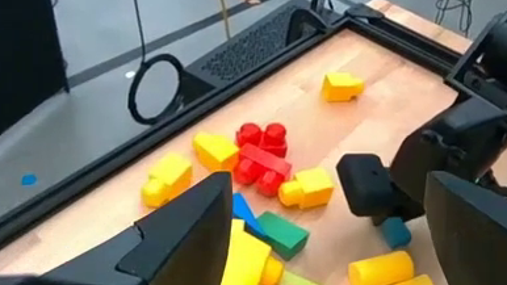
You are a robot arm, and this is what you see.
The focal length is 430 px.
how long is the thing, the red block at (x=263, y=170)
In cm, please. Just the number.
Answer:
5.6
How wide is the red block at (x=263, y=170) where the fingers would close on it in cm? Just the number.
Answer:
3.9
How far off is the red block at (x=263, y=170) from whoever took this picture in cm? Just the number.
Answer:
49.2
I want to know how far the green block at (x=286, y=235) is from the red block at (x=263, y=170). In cm, please. Just the number.
Answer:
8.5
Checking: how far is the green block at (x=286, y=235) from my camera right now in cm? Just the number.
Answer:
44.2
